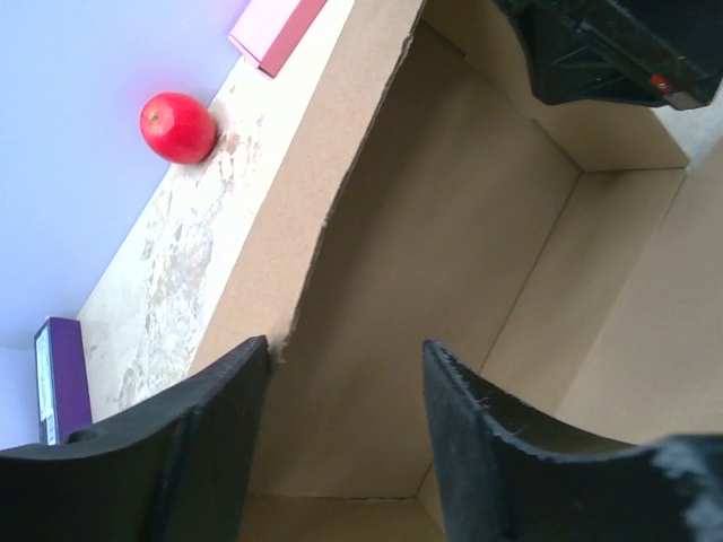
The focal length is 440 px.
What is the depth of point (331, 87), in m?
0.169
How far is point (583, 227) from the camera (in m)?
0.274
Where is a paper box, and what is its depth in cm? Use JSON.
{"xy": [269, 28], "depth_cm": 45.8}
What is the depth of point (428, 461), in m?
0.291
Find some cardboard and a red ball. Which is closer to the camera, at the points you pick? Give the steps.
Cardboard: at (441, 208), depth: about 24.3 cm
Red ball: at (179, 130), depth: about 47.3 cm
Comparison: 24.3 < 47.3
Closer to the camera: cardboard
